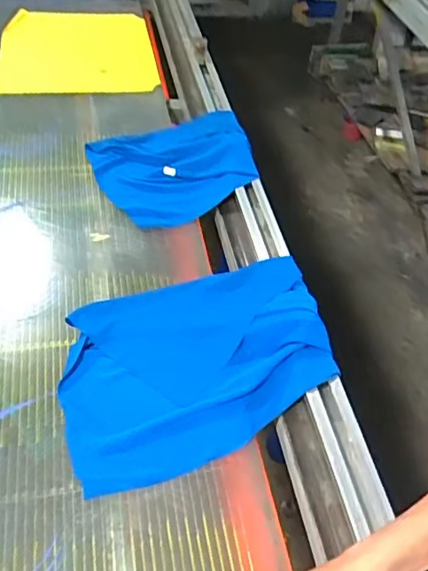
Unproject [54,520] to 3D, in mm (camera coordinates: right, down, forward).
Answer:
(-173, 255, 584)

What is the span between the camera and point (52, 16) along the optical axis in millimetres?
1293

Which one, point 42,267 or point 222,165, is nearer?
point 42,267

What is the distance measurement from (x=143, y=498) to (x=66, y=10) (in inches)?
45.98

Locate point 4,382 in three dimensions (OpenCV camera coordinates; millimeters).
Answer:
(-265, 124, 690)

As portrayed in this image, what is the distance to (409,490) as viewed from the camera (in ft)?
4.978

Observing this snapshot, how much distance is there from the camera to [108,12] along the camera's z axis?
1.312 meters

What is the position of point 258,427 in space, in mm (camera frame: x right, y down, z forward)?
(55, 178, 677)

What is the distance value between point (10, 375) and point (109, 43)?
100.5 centimetres

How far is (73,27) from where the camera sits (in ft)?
4.361

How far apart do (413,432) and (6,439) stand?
1337mm

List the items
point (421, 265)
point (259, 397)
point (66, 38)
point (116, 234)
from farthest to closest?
point (421, 265) > point (66, 38) > point (116, 234) > point (259, 397)

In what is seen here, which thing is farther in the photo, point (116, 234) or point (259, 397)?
point (116, 234)

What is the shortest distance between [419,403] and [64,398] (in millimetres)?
1320

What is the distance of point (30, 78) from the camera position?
154.4 centimetres

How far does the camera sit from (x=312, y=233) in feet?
6.732

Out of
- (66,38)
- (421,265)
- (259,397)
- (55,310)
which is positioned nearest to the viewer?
(259,397)

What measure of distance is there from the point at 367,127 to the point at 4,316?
1.888m

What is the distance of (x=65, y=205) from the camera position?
0.927 meters

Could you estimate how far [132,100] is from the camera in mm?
1131

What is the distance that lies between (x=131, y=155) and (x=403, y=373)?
1.174 metres

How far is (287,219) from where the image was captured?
2.036 meters
